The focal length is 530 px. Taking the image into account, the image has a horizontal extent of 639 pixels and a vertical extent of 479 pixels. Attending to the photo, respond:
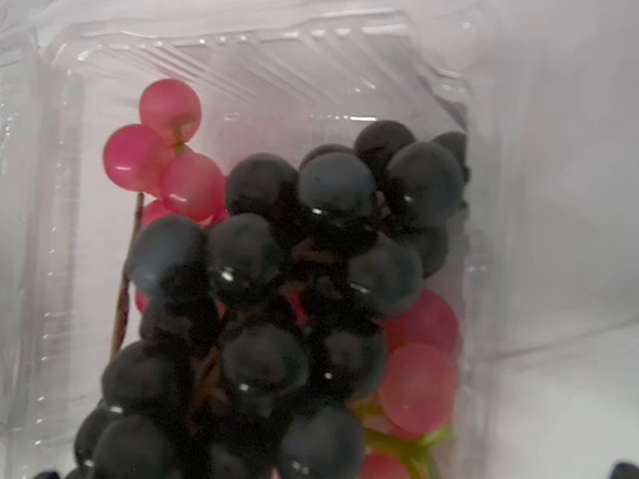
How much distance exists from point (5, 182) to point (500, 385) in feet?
0.76

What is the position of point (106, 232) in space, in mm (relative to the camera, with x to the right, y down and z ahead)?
(-87, -3, 219)

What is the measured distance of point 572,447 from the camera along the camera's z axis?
138 millimetres

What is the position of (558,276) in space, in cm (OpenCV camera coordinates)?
(6.3, 0.9, 13.9)

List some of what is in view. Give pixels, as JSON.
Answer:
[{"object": "pink grapes", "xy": [417, 380]}, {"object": "dark grapes", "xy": [259, 347]}, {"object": "clear box", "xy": [267, 43]}]

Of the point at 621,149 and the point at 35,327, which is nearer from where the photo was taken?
the point at 621,149

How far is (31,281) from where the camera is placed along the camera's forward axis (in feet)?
0.80

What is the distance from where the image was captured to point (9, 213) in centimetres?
25.0

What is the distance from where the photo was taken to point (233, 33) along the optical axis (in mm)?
186

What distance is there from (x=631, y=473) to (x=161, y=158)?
0.13 meters

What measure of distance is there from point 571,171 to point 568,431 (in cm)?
6.3

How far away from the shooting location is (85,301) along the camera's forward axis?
22.6cm

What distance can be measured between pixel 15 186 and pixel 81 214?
48 millimetres

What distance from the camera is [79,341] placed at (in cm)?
22.8

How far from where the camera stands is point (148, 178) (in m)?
0.15

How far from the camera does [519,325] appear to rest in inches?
5.66

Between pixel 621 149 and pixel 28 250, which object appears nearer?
pixel 621 149
